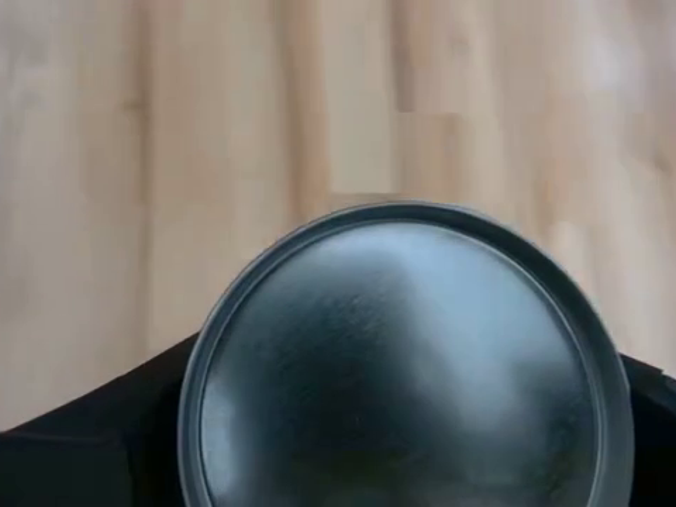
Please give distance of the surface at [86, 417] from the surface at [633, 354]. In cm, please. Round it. about 30 centimetres
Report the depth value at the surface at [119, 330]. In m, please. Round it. about 0.22 metres
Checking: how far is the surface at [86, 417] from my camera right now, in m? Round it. about 0.06 metres
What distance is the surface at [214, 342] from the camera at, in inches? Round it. about 3 inches
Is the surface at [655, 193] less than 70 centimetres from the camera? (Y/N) Y
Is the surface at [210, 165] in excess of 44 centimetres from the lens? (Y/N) N
